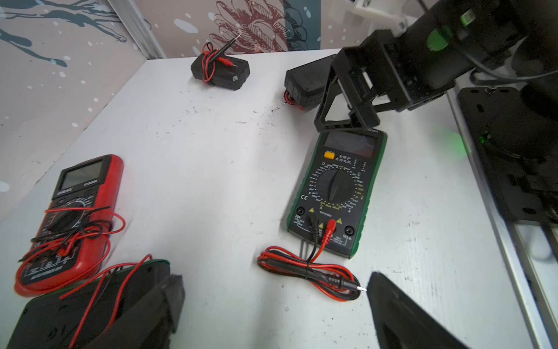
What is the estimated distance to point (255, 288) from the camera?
0.711ft

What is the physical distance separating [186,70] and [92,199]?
35.0 centimetres

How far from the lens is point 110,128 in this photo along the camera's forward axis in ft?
1.384

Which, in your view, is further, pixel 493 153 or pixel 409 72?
pixel 493 153

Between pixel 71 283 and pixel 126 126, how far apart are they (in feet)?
0.963

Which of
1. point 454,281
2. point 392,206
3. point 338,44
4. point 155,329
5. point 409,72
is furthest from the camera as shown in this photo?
point 338,44

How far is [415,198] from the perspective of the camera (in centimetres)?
23.8

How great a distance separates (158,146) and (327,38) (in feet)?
1.499

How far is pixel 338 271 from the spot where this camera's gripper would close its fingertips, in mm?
132

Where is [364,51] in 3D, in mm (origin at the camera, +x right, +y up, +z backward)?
(76, 95, -167)

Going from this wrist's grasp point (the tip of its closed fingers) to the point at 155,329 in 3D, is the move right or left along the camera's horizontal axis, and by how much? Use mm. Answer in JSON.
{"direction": "left", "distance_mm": 47}

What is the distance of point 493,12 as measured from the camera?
0.123 metres

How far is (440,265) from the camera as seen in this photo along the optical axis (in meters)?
0.199

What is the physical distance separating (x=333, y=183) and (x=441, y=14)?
0.526 feet

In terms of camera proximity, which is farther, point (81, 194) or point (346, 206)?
point (81, 194)

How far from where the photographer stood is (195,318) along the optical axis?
0.695ft

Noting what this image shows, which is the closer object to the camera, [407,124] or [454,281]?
[454,281]

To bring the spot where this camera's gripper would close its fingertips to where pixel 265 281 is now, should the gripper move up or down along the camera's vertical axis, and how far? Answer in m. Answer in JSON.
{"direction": "down", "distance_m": 0.066}

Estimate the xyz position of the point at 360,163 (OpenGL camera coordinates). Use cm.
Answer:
(10.7, 0.8, -24.7)

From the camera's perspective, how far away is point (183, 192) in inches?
11.89

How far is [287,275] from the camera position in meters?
0.210

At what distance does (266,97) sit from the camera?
38.7 cm

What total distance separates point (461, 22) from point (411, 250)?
19.2 cm

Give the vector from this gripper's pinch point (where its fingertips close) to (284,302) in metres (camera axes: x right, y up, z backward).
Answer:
(0.009, -0.079, -0.110)

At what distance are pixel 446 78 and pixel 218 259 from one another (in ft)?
0.920

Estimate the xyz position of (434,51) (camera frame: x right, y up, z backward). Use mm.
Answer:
(119, 83, -147)

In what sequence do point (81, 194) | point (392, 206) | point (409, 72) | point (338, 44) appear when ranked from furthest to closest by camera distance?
point (338, 44)
point (81, 194)
point (392, 206)
point (409, 72)
